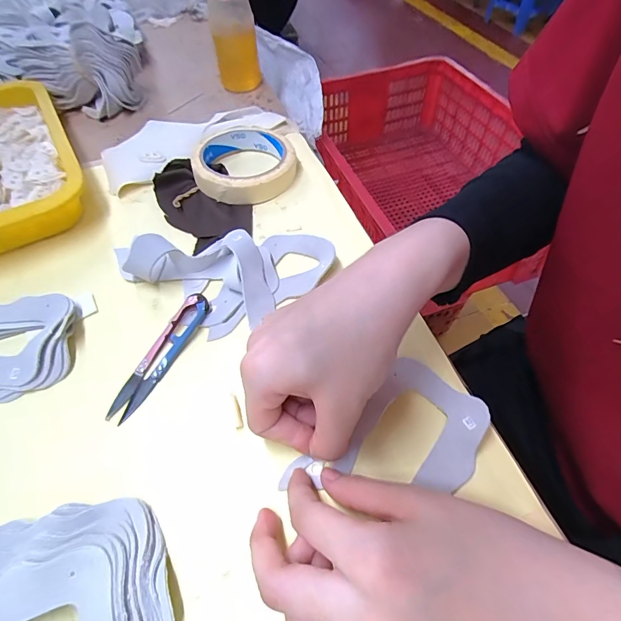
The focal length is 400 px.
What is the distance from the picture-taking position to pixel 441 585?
0.155m

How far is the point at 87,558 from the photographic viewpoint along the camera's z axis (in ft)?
0.640

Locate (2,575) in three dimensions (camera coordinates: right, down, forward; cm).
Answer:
(-14.9, 12.9, 19.6)

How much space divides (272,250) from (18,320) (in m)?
0.196

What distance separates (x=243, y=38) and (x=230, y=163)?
18.3 cm

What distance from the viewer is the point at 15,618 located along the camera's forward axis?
0.615 ft

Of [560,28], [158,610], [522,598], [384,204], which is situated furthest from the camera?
[384,204]

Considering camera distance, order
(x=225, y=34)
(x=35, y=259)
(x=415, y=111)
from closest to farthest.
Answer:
(x=35, y=259), (x=225, y=34), (x=415, y=111)

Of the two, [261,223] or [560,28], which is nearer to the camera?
[560,28]

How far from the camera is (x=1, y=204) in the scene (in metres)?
0.354

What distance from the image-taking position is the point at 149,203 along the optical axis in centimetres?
37.8

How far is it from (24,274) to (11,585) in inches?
9.39

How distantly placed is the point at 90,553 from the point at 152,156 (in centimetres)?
34.5

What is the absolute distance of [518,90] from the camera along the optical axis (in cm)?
30.7

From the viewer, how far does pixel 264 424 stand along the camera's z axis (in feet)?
0.725

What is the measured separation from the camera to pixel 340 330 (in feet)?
0.645

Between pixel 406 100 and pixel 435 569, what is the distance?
112.5 centimetres

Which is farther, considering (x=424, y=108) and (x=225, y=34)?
(x=424, y=108)

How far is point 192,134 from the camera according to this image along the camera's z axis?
0.454m

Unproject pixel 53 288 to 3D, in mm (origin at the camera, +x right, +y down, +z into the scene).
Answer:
(-213, -19, 335)

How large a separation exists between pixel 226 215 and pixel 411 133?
0.926 meters

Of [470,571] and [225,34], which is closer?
[470,571]

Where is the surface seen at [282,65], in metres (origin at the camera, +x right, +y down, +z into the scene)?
(-0.053, -0.462, 0.762)
